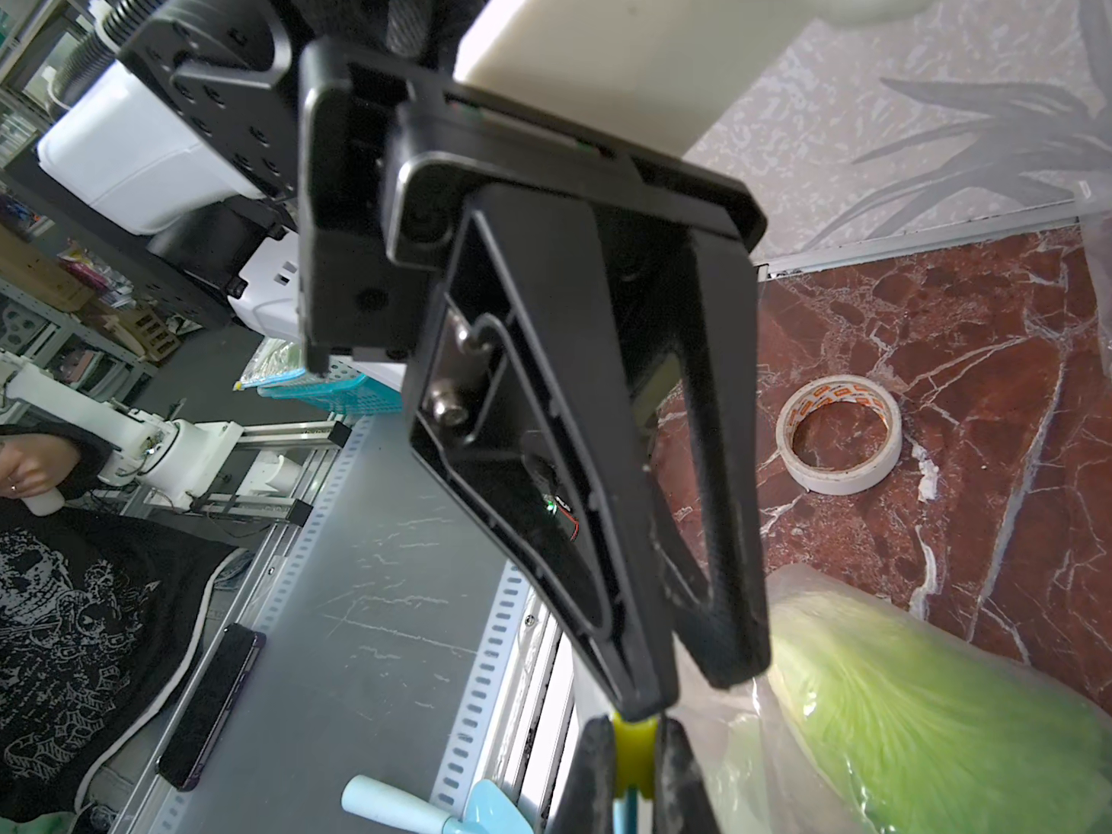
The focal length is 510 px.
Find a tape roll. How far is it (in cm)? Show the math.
Position in the image: (836, 389)
Edges: (838, 375), (838, 494)
Span in pixels = 494 - 375 = 119 px
Physical span ~ 9.7 cm
Depth = focal length * physical span / span in pixels = 510 * 9.7 / 119 = 41.6 cm
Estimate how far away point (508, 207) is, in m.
0.081
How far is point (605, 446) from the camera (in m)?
0.081
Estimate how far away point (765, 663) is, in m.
0.092
